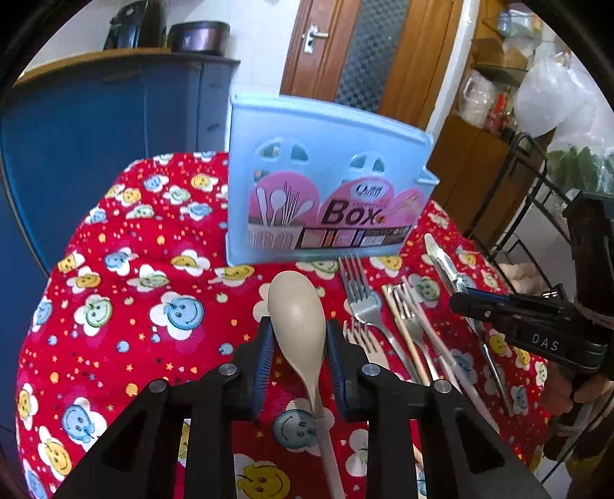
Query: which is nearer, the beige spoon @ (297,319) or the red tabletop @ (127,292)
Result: the beige spoon
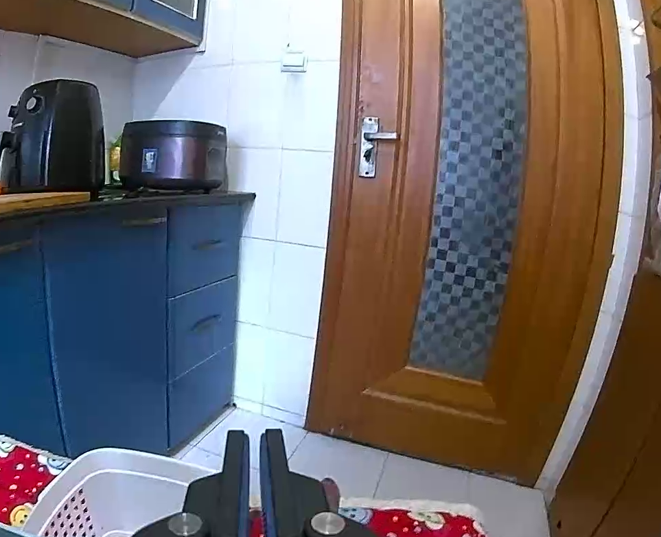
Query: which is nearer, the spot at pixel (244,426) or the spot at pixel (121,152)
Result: the spot at pixel (121,152)
